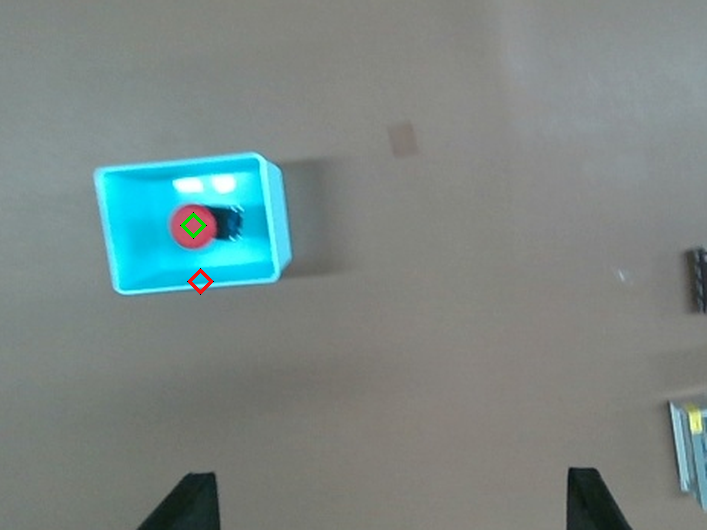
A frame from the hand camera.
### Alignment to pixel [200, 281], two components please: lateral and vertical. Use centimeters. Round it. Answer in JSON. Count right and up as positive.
{"right_cm": -19, "up_cm": 1}

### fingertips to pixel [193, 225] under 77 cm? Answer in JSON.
{"result": true}

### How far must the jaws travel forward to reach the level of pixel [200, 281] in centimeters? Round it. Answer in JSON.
{"result_cm": 35}

